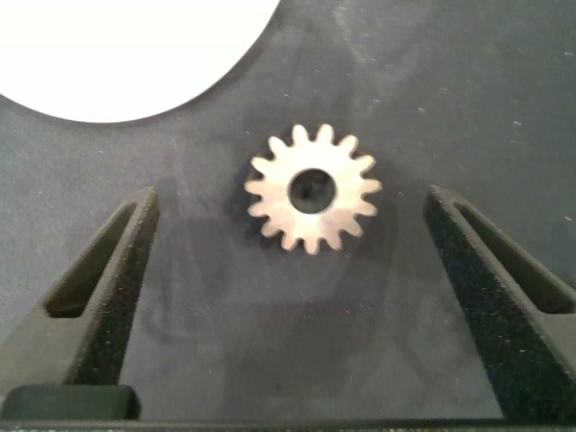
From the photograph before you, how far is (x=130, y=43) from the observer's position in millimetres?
126

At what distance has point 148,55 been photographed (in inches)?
5.02

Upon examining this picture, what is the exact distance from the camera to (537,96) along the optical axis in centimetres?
14.0

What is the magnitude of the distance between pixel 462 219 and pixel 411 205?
40 mm

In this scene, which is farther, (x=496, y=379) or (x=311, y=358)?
(x=311, y=358)

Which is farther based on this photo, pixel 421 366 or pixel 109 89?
pixel 421 366

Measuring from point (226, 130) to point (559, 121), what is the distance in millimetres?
117

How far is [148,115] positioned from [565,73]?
14.3 cm

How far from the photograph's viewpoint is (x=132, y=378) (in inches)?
6.88

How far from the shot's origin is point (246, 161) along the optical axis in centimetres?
14.5

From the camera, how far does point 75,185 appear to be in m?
0.147

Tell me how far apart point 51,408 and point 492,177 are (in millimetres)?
150

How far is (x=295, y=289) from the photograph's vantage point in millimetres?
162

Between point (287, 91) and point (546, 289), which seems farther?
point (287, 91)

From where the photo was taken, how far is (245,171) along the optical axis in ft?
0.479

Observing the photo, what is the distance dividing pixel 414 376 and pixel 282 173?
111mm

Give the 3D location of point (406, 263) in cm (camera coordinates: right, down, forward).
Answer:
(4.6, 1.9, 15.9)

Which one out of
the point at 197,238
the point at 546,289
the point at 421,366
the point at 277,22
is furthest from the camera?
the point at 421,366

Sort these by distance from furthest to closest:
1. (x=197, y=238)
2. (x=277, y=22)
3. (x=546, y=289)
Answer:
(x=197, y=238)
(x=277, y=22)
(x=546, y=289)

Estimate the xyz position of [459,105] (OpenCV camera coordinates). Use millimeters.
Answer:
(59, -39, 140)

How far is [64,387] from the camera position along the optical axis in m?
0.060

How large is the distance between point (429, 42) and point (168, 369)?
0.551ft

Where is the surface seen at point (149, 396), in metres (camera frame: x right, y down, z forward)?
(-0.066, 0.085, 0.178)
